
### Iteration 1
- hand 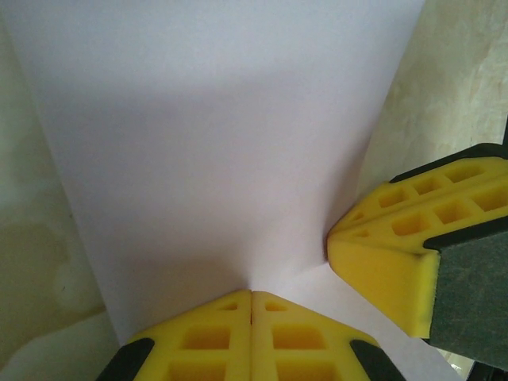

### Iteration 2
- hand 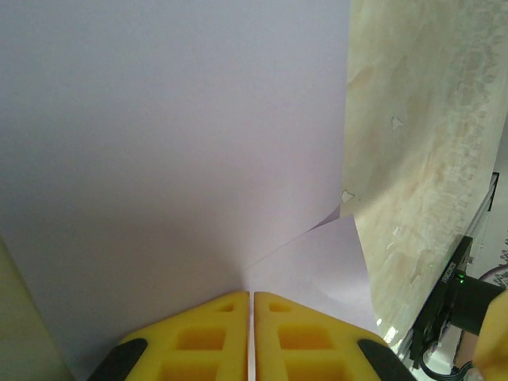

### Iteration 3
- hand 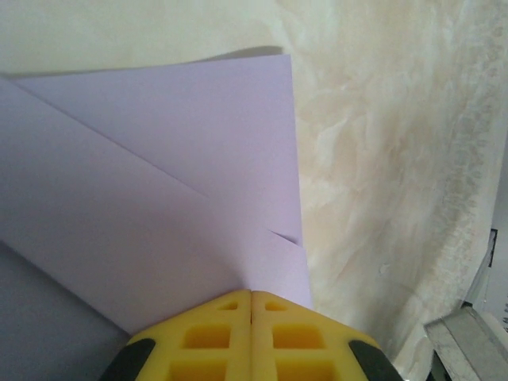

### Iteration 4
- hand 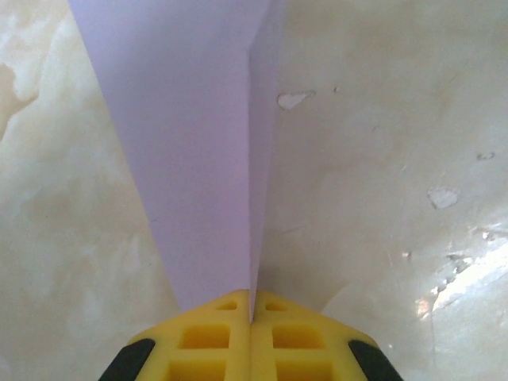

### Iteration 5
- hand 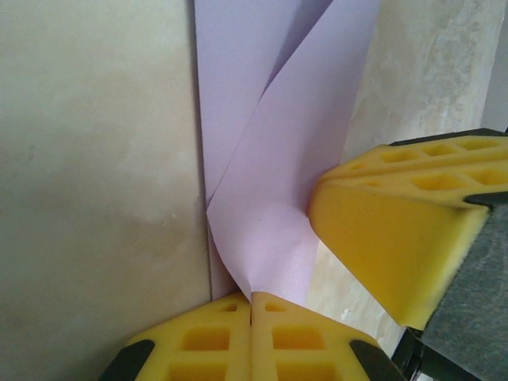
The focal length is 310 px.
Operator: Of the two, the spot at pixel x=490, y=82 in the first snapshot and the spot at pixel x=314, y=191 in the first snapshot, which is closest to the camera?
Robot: The spot at pixel x=314, y=191 in the first snapshot.
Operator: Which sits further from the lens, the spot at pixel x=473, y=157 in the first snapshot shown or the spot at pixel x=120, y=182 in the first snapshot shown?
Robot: The spot at pixel x=473, y=157 in the first snapshot shown.
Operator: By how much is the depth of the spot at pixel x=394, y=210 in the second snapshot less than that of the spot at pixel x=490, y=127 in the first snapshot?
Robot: 2.5 inches.
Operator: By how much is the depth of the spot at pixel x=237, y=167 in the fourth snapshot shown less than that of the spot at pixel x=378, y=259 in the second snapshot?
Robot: 2.9 inches.
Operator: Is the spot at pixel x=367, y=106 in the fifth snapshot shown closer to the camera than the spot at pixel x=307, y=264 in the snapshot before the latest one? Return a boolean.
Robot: False
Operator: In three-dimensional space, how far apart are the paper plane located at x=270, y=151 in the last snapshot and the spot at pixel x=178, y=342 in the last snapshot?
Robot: 2.1 inches.
